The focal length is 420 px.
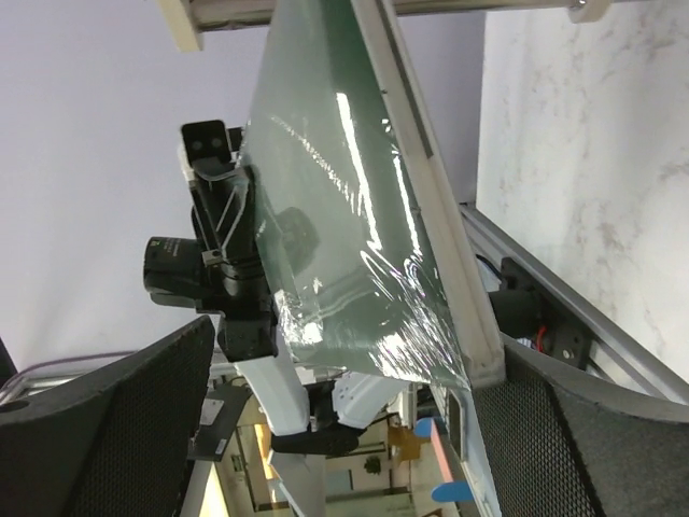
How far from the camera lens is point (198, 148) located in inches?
15.20

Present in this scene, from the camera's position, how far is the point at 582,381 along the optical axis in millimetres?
84

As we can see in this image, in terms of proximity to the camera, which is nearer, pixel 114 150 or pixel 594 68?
pixel 594 68

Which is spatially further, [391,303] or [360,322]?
[360,322]

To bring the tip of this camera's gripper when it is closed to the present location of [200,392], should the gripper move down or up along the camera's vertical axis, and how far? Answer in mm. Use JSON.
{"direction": "down", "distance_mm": 20}

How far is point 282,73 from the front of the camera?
174 millimetres

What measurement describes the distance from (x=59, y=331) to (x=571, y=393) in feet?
3.222

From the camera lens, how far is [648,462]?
0.186 ft

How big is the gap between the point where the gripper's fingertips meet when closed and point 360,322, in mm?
11

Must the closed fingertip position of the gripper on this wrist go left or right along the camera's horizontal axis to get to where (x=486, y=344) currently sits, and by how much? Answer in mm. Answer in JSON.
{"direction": "right", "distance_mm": 37}

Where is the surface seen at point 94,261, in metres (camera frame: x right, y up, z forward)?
(-0.464, -0.004, 0.780)

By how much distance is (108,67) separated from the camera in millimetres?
649

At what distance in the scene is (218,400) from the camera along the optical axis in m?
0.937

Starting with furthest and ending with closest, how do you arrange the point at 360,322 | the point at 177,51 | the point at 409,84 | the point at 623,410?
the point at 177,51 > the point at 360,322 > the point at 409,84 > the point at 623,410

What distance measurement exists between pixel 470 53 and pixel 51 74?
0.666 metres

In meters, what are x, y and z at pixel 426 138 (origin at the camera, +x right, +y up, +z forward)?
(0.021, 0.030, 0.103)

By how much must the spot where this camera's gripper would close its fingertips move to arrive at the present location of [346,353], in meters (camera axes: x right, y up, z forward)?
(0.003, -0.019, 0.030)

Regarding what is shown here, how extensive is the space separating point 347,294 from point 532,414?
84 millimetres

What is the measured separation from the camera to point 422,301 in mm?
111

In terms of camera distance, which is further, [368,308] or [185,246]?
[185,246]

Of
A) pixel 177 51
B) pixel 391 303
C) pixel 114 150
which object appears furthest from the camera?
pixel 114 150

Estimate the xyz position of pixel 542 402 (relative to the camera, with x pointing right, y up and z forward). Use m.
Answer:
(0.041, -0.030, 0.086)

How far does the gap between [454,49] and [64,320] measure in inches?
34.73

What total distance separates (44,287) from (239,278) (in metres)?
0.612

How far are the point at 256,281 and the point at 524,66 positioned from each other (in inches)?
15.99

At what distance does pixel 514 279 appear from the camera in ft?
1.854

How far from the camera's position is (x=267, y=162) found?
227 mm
